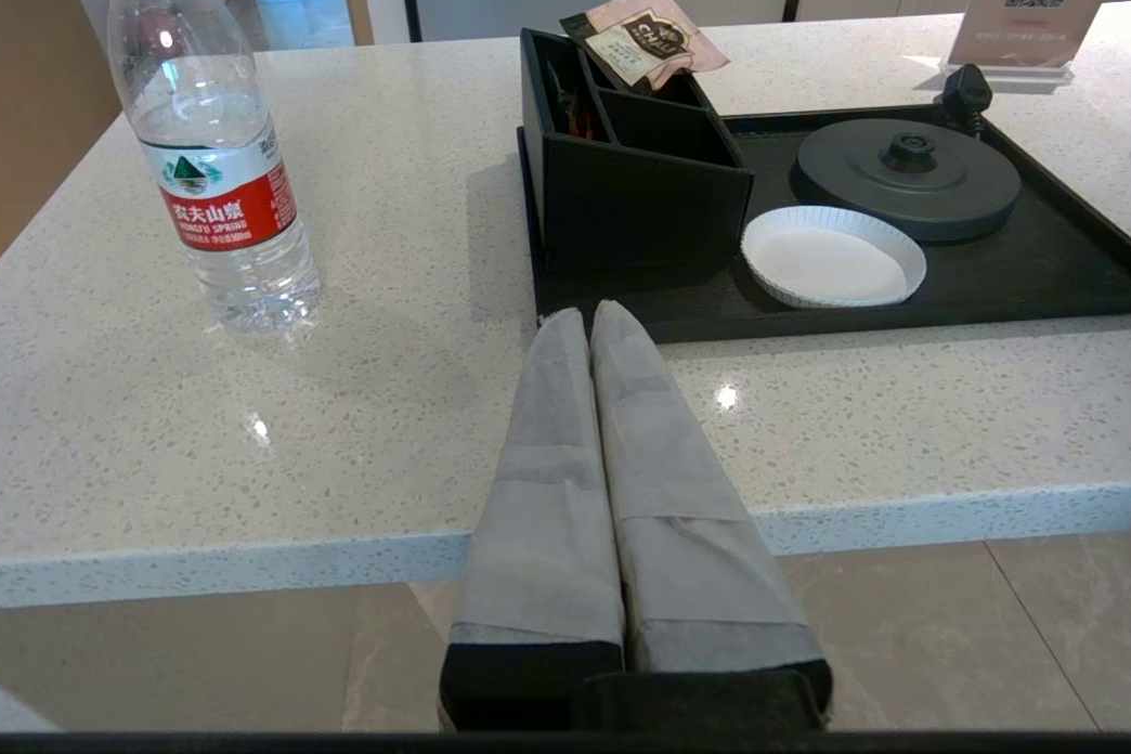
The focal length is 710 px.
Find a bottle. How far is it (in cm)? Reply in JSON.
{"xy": [178, 42], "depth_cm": 30.2}
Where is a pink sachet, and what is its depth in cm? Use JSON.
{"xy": [645, 42], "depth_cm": 50.2}
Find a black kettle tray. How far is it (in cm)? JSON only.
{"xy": [1058, 268], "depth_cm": 42.4}
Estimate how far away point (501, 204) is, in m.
0.507
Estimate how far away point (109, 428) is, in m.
0.364
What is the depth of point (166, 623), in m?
0.563
